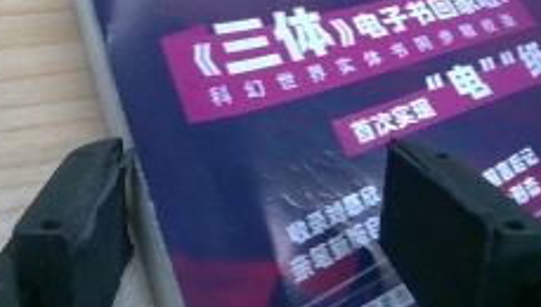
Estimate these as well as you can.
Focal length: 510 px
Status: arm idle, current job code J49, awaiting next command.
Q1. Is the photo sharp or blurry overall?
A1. Blurry

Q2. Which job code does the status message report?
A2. J49

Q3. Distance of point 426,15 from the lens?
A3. Approximately 16.1 cm.

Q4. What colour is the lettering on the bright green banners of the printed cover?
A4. The banners are magenta rather than green, and the lettering on them is white.

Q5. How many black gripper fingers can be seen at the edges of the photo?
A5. Two

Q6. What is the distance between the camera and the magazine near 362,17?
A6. Approximately 15.1 cm.

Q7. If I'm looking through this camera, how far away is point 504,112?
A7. Approximately 15.0 cm.

